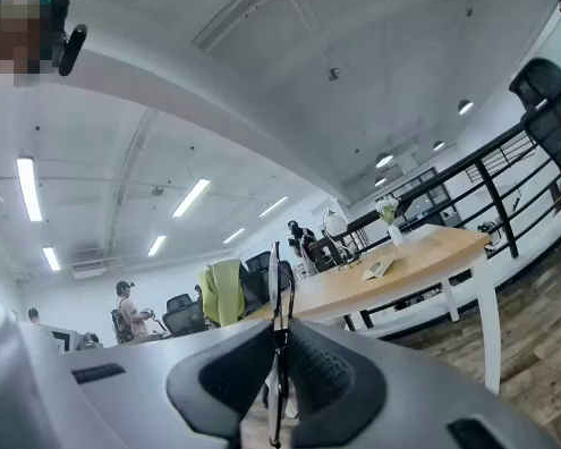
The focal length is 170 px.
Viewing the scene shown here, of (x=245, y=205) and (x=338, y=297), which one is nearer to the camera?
(x=338, y=297)

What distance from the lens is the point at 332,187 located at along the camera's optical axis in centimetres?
440.2

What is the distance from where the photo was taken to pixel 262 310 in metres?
1.072

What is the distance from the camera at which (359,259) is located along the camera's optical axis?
1.100 m

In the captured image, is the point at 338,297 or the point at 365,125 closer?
the point at 338,297

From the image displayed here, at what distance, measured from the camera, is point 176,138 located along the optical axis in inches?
108.66

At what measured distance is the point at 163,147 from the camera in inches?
108.58

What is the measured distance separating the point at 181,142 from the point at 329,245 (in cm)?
325.3

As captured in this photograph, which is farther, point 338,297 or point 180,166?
point 180,166

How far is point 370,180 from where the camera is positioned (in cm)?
601.2

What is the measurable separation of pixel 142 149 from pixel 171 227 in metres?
3.156

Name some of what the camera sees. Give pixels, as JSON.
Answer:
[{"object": "glasses", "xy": [277, 289]}]

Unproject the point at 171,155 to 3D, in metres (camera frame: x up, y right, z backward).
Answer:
(1.393, -2.161, -3.006)

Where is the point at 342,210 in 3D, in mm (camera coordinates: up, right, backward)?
(514, 2182, -5804)

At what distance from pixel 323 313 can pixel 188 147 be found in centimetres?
370.3

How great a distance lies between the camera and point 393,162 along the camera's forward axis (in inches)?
222.87

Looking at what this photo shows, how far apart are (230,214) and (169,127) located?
3810mm

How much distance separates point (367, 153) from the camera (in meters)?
5.293
